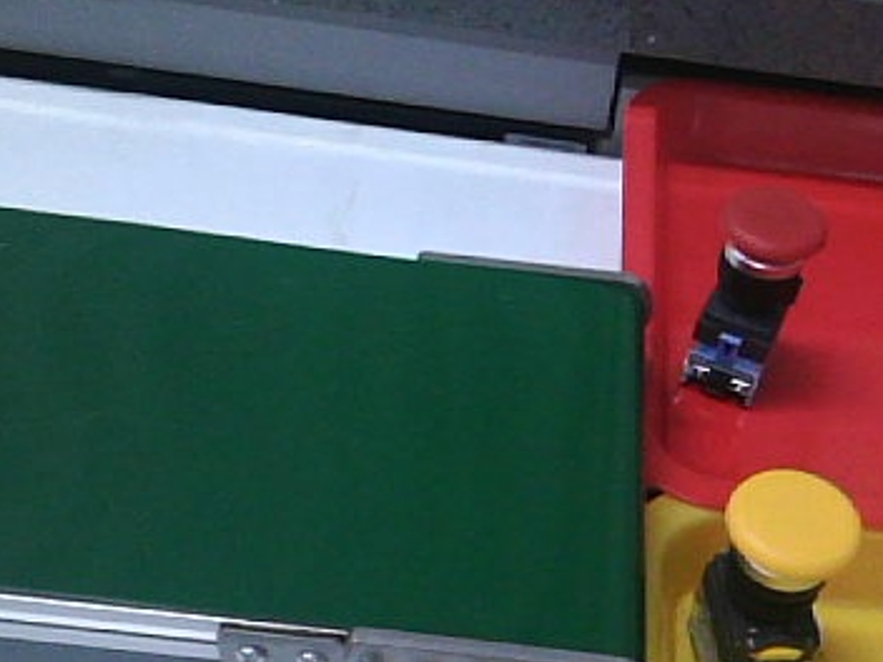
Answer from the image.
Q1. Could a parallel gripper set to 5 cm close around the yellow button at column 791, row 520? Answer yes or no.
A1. Yes

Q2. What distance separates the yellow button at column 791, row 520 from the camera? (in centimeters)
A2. ~34.5 cm

